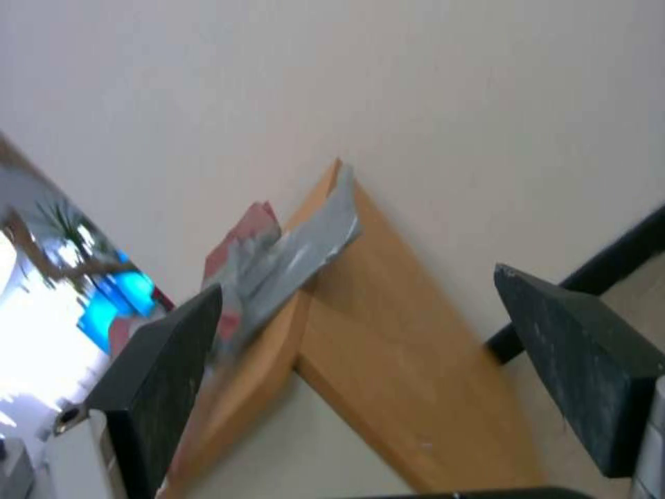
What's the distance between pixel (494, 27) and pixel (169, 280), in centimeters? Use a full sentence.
The segment joining pixel (494, 27) and pixel (169, 280) has a length of 66.7 centimeters.
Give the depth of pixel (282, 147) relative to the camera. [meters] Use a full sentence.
Measured from the camera, pixel (282, 147) is 0.568 meters away.
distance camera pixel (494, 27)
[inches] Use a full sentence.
The depth of pixel (494, 27) is 18.9 inches.
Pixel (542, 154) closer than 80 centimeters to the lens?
yes
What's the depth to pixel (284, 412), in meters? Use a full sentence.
From the viewpoint of this photo, pixel (284, 412) is 0.275 meters away.
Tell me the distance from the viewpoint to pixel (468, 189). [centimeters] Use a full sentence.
Pixel (468, 189) lies at roughly 56.8 centimeters from the camera.
